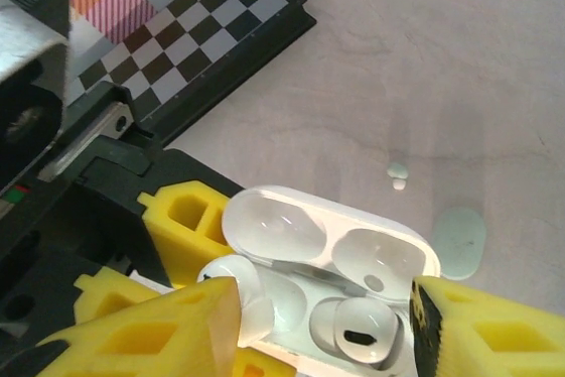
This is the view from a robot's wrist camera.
### How long do you think the white earbud at (357, 327) is? A rough figure will do. Reply in plain English.
2 centimetres end to end.

### More than 3 centimetres wide: is that true of the white earbud at (357, 327)? True or false?
false

### How far is the white earbud at (357, 327) from me, looking through this camera? A rough figure will do. Reply in plain English.
Estimated at 10 centimetres.

